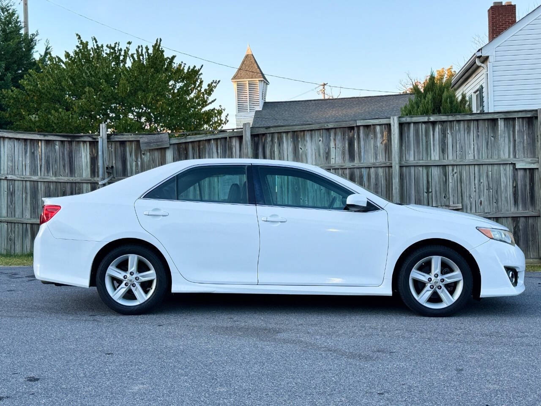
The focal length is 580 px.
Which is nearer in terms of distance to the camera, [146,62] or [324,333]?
[324,333]

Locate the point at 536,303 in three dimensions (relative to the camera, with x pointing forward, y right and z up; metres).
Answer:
(6.31, 2.88, -1.08)

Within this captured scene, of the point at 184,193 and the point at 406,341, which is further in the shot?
the point at 184,193

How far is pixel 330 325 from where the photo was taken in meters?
5.30

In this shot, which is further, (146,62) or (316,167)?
(146,62)

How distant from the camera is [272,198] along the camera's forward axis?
19.0ft

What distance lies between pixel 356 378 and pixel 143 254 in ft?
8.75

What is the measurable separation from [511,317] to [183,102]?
2257 centimetres

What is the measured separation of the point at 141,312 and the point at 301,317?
1.55 meters

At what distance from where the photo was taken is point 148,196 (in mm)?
5797

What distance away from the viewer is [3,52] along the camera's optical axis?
2733 cm

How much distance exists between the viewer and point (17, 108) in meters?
25.4

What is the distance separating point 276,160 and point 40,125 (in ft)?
68.9

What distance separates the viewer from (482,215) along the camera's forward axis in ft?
29.6

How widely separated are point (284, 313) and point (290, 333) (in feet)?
2.91

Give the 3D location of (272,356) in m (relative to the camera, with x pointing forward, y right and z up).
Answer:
(4.30, 0.02, -1.13)

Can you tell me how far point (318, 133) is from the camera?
31.2 ft

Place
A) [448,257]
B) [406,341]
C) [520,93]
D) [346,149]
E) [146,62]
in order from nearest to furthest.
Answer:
[406,341] < [448,257] < [346,149] < [520,93] < [146,62]

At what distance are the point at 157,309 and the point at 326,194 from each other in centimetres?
210

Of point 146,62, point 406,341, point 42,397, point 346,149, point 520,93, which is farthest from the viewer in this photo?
point 146,62

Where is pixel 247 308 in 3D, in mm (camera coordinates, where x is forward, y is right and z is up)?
(6203, -249, -1115)

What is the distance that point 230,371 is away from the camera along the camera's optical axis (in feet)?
12.9

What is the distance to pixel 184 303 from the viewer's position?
6.40 metres
